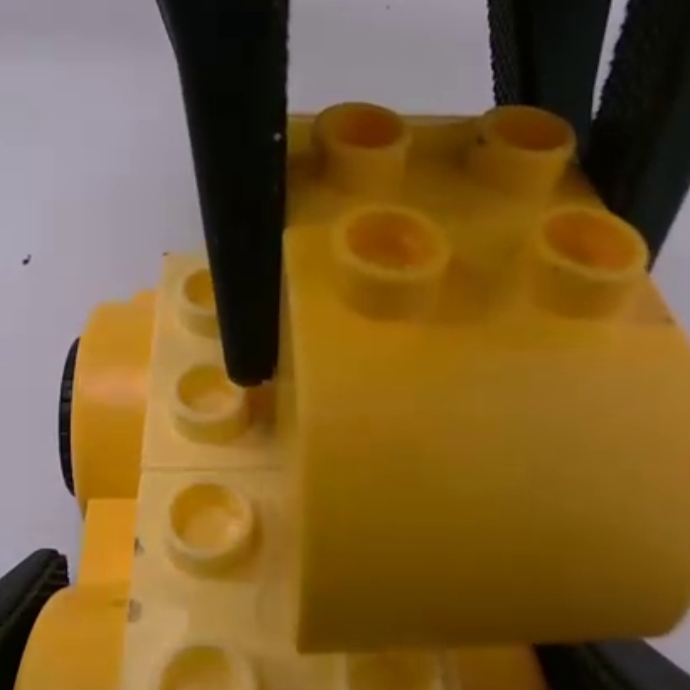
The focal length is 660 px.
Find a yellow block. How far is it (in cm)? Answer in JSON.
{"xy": [495, 414], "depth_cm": 5.0}
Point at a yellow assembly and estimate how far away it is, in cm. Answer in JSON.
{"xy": [468, 477], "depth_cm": 4.9}
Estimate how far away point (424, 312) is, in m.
0.054
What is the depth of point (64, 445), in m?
0.096
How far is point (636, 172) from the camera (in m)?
0.061
